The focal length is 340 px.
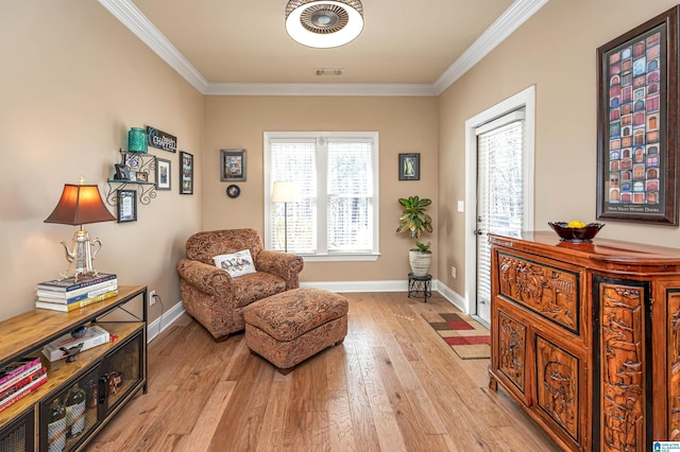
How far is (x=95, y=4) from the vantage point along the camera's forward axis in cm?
244

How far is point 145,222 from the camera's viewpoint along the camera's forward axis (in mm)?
3117

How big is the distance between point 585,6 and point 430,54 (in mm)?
1725

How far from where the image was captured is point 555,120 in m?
2.43

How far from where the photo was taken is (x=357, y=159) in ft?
15.5

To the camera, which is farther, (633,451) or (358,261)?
(358,261)

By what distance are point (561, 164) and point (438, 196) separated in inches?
93.8

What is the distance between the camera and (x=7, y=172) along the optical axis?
1.79m

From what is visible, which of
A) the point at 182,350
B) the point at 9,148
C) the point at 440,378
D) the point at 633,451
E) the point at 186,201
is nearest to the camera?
the point at 633,451

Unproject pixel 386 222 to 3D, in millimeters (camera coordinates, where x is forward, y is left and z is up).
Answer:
(4750, -643, 52)

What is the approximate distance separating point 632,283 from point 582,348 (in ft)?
1.24

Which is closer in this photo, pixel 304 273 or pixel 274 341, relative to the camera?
pixel 274 341

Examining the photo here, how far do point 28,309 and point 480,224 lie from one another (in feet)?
12.5

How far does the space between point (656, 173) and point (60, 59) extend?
3.42 m

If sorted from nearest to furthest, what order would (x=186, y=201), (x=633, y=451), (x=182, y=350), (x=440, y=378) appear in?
1. (x=633, y=451)
2. (x=440, y=378)
3. (x=182, y=350)
4. (x=186, y=201)

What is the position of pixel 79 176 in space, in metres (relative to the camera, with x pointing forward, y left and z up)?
(2.31, 1.76, 0.33)

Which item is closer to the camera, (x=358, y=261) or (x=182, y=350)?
(x=182, y=350)

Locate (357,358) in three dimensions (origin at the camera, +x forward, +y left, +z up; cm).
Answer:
(281, -14, -109)

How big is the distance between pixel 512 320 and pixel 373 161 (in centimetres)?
312

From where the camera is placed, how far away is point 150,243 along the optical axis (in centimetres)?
321

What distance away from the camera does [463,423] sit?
1984mm

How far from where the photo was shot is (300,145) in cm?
468

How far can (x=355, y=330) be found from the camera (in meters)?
3.41
